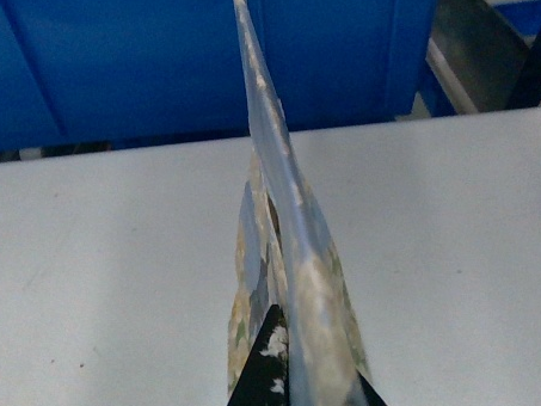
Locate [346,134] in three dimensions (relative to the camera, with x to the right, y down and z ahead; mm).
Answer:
(52, -48, 343)

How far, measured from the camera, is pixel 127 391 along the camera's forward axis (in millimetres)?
243

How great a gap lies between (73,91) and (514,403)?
0.371 metres

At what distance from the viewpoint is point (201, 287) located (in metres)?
0.279

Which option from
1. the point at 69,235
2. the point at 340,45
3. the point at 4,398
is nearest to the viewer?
the point at 4,398

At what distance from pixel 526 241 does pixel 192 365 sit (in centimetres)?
20.1

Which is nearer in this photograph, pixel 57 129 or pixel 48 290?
pixel 48 290

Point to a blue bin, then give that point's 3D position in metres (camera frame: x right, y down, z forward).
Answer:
[148,36], at (-0.092, -0.126, 0.364)

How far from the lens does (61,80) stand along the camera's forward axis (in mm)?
388

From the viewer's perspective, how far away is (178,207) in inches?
12.51

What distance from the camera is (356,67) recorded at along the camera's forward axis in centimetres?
39.4

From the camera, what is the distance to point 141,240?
0.303 metres

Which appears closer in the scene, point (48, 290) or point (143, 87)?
point (48, 290)

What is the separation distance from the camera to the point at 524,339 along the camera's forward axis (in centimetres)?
25.0

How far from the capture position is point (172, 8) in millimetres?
350

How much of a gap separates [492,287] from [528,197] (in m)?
0.072

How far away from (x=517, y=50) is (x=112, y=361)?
370 millimetres

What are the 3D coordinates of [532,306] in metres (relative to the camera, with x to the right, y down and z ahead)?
(0.137, 0.055, 0.262)

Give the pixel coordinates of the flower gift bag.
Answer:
(266, 145)
